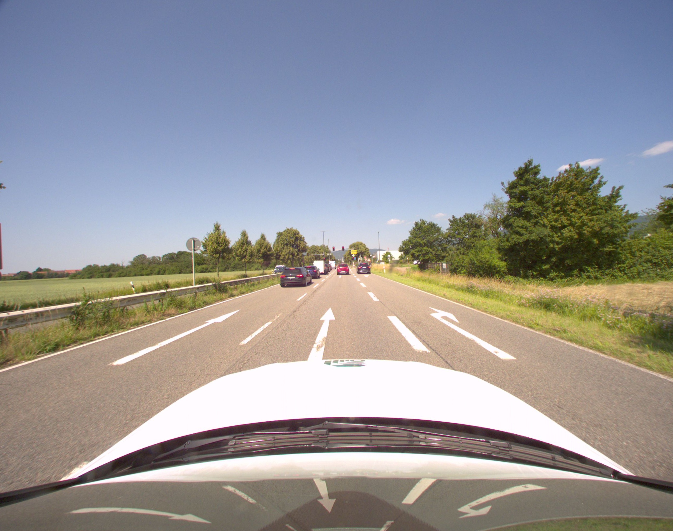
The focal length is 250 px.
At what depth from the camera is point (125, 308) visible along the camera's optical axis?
6904 millimetres

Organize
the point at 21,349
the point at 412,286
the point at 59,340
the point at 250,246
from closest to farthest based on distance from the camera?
the point at 21,349 → the point at 59,340 → the point at 412,286 → the point at 250,246

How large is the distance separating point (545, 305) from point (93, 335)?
12331 mm

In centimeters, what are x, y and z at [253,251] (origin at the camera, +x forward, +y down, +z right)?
(5448, -273, -1900)

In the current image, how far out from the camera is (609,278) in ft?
71.3

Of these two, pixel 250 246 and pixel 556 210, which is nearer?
pixel 556 210

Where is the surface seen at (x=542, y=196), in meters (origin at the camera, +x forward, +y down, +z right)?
(21.36, -5.67, 17.07)

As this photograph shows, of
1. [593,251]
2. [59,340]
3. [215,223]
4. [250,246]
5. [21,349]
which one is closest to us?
[21,349]

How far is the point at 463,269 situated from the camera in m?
29.5

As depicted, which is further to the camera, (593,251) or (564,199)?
(593,251)

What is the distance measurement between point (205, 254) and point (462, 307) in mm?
43314

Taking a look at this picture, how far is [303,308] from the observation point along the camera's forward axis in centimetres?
889

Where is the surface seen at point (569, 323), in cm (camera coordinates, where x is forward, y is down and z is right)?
(583, 136, 528)

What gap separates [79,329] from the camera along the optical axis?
5.66 m

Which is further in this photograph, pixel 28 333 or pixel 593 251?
pixel 593 251

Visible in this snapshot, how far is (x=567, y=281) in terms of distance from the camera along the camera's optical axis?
2206 cm

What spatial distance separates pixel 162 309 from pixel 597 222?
28.7m

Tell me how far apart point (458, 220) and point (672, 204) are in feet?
78.7

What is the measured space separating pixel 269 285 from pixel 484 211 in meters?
23.2

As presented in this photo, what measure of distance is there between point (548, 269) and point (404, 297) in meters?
18.7

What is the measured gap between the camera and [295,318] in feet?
23.8

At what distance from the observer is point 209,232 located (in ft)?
138

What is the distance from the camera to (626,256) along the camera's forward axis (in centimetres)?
2149
